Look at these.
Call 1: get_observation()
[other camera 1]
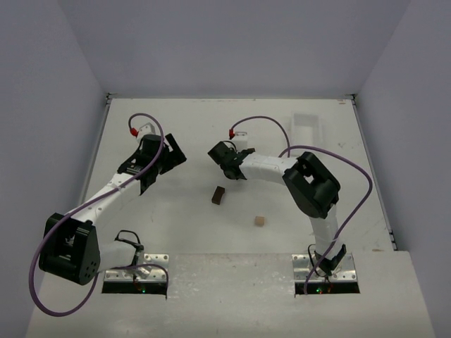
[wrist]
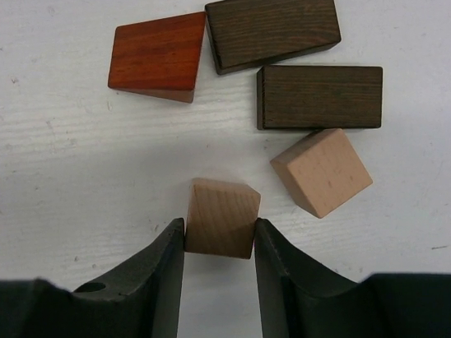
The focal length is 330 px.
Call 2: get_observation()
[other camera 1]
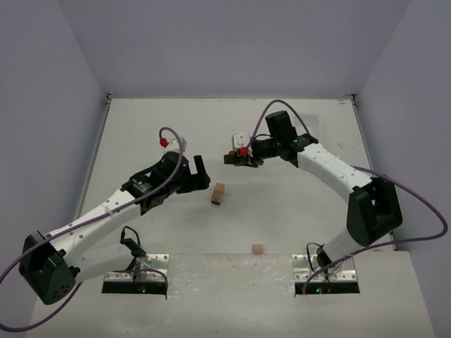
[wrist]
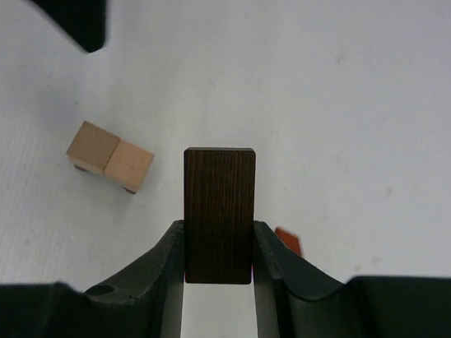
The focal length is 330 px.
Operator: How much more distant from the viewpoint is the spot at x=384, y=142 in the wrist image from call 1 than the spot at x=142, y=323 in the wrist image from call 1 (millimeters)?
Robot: ~104 millimetres.
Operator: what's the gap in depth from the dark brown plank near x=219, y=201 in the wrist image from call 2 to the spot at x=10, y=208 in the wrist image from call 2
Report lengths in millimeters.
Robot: ~132 millimetres.
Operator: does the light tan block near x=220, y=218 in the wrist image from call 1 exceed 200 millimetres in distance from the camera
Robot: No.
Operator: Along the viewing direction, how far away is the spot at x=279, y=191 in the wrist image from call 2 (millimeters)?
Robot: ~348 millimetres.
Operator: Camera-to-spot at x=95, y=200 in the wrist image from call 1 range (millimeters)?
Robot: ~157 millimetres.
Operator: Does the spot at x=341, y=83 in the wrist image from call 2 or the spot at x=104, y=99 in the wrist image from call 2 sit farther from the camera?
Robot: The spot at x=341, y=83 in the wrist image from call 2.
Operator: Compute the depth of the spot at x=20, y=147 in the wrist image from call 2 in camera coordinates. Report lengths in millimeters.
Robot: ~277 millimetres.
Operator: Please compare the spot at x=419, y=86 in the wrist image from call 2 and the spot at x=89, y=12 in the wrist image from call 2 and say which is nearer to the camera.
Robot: The spot at x=89, y=12 in the wrist image from call 2.
